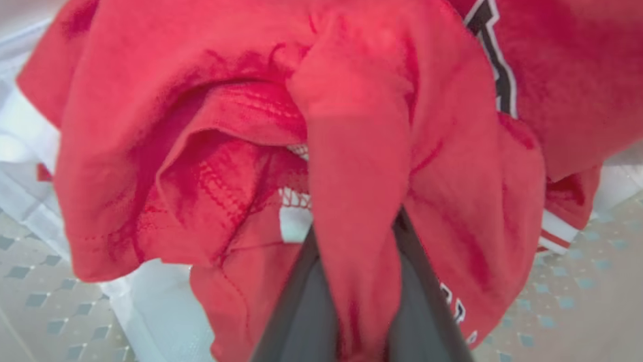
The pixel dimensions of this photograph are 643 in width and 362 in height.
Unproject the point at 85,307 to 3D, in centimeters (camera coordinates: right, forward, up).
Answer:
(-9.7, 14.5, -5.2)

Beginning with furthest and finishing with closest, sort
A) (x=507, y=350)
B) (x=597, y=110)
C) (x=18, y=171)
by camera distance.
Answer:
(x=507, y=350) > (x=18, y=171) > (x=597, y=110)

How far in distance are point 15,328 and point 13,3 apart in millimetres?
107

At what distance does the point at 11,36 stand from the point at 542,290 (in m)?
0.244

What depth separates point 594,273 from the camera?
0.488 ft

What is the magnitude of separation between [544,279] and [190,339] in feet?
0.589

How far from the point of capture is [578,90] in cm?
10.8

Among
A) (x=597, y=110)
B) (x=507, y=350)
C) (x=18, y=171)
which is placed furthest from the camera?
(x=507, y=350)

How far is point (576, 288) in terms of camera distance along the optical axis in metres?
0.151

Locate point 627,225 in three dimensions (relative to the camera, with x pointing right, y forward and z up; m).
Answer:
(0.153, 0.150, -0.023)

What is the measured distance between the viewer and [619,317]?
12.6 cm

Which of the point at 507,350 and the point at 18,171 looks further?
the point at 507,350

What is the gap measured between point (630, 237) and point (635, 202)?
0.069 ft

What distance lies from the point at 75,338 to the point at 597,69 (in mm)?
214

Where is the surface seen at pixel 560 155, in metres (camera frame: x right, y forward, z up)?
(0.099, 0.127, 0.010)

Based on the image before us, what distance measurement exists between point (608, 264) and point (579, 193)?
0.118 ft

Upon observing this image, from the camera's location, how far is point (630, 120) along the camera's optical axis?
0.104 meters

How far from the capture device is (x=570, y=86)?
0.359ft

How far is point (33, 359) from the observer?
0.389 ft

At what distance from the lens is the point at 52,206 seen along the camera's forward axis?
142 millimetres

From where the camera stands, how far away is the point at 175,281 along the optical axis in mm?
163
